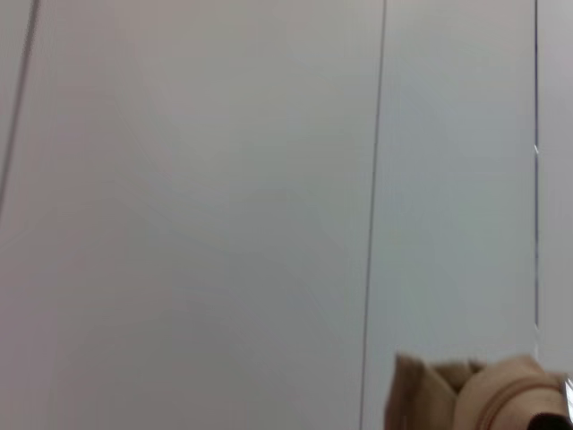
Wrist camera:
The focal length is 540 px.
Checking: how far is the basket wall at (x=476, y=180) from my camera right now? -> The camera can't see the basket wall from here.
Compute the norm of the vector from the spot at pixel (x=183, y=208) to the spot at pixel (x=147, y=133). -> Around 7.3 centimeters, point to point.
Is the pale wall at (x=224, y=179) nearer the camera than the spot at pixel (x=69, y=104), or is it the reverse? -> The closer one is the spot at pixel (x=69, y=104).
